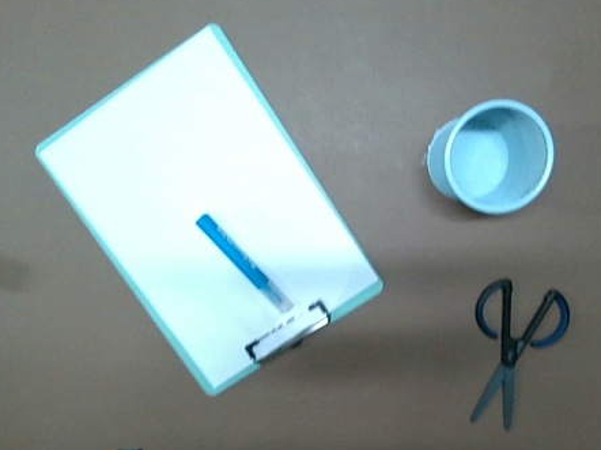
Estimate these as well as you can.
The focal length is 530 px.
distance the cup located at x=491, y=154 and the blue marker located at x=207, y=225 28.9cm.
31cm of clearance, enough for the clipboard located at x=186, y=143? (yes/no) Yes.
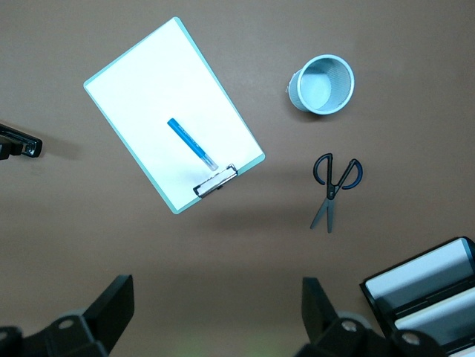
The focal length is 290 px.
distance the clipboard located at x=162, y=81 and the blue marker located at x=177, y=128 9.2cm.
